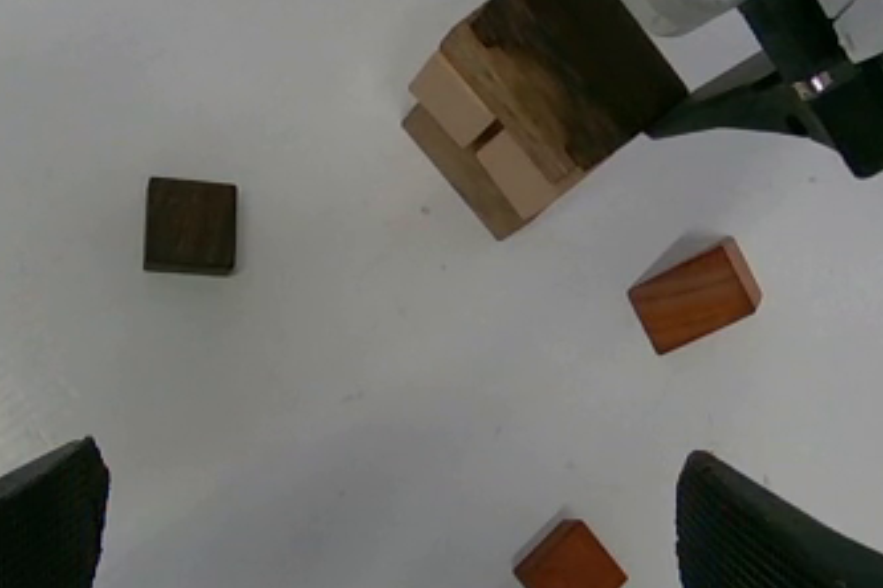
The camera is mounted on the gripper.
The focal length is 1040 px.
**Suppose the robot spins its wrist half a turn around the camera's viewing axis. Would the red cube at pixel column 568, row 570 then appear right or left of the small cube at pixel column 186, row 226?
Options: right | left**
left

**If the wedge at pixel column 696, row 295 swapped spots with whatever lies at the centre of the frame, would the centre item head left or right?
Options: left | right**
right

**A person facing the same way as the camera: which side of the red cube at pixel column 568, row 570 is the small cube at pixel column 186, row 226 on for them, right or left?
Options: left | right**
left

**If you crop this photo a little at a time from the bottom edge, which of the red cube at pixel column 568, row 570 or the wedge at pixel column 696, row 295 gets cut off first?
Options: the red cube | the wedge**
the red cube

